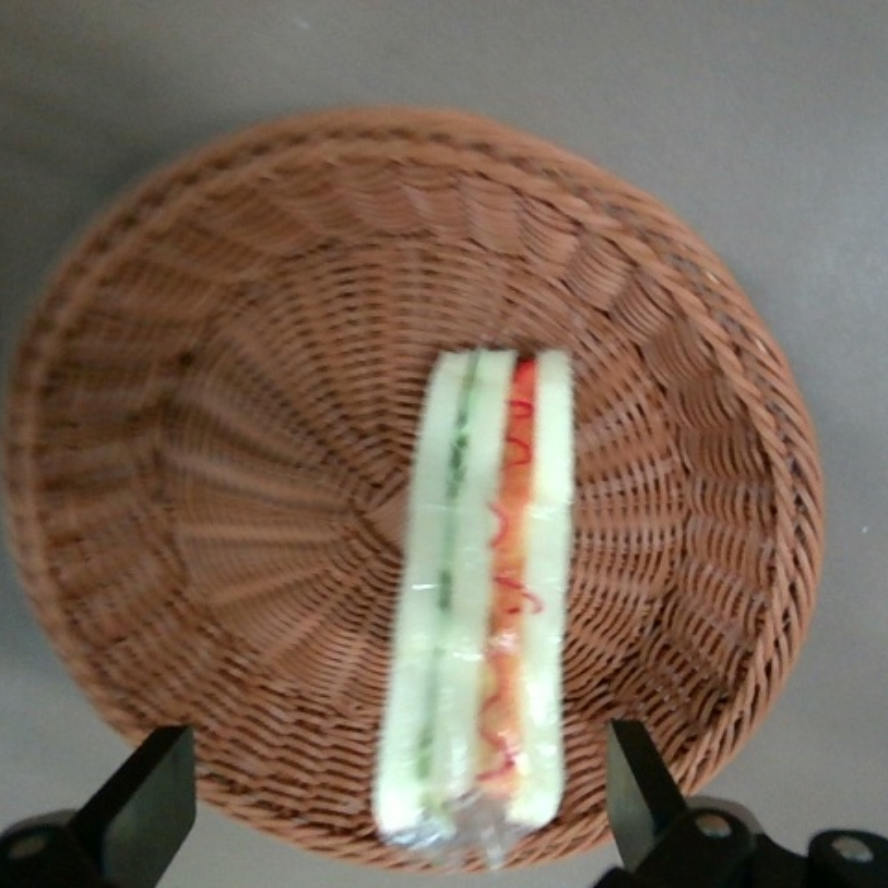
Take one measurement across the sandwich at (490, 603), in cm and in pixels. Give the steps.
Actual span ≈ 5.0 cm
Edge pixels: (400, 593), (565, 613)
Span in pixels = √((565 - 400)² + (613 - 593)²) = 166 px
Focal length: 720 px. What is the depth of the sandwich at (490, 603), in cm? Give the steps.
Depth = focal length · actual span / span in pixels = 720 · 5.0 / 166 = 21.7 cm
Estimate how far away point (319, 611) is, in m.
0.309
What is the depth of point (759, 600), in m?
0.250
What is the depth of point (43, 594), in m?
0.272
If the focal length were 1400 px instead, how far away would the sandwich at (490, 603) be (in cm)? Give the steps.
Depth = focal length · actual span / span in pixels = 1400 · 5.0 / 166 = 42.2 cm
